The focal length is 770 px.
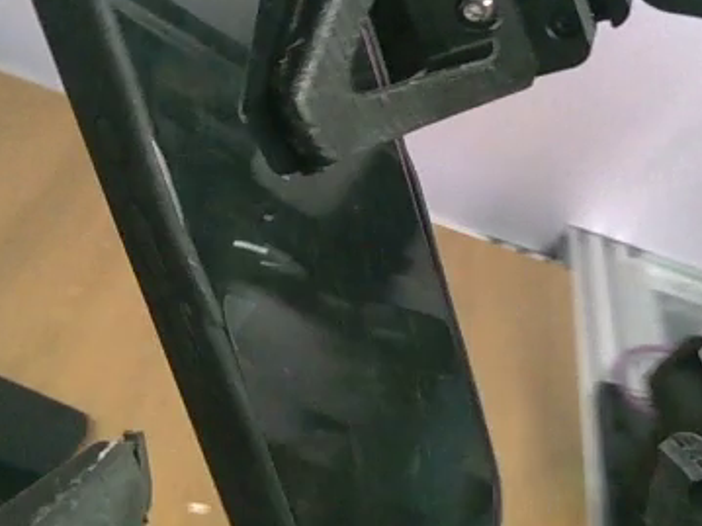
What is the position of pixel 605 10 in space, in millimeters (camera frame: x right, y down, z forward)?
(62, -61, 180)

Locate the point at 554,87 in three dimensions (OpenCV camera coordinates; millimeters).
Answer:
(192, -166, 707)

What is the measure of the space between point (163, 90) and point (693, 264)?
81.6 centimetres

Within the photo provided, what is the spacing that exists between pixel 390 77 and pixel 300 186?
0.056 meters

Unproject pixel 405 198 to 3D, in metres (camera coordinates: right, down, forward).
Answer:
(0.012, -0.014, 0.165)

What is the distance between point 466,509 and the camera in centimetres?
17.0

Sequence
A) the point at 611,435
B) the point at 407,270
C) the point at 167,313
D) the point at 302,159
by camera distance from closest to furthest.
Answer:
1. the point at 167,313
2. the point at 302,159
3. the point at 407,270
4. the point at 611,435

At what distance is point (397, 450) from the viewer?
0.488 feet

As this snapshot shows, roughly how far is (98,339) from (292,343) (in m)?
0.461

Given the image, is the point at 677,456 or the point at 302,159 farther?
the point at 302,159

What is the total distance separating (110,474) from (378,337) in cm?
6.8

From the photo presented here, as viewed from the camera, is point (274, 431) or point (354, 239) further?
point (354, 239)

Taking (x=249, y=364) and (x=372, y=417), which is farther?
(x=372, y=417)

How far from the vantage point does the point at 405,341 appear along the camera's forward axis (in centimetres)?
15.7

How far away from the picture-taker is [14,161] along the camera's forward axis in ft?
2.123

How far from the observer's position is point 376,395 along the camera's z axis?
14.4 cm

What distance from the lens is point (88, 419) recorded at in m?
0.504

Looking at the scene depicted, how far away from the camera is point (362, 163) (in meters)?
0.152

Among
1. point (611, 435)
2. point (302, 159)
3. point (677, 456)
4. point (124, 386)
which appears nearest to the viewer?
point (677, 456)

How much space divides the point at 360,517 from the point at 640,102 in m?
0.659

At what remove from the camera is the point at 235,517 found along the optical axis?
12.0 centimetres

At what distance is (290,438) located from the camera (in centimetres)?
12.0

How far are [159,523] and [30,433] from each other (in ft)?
0.317
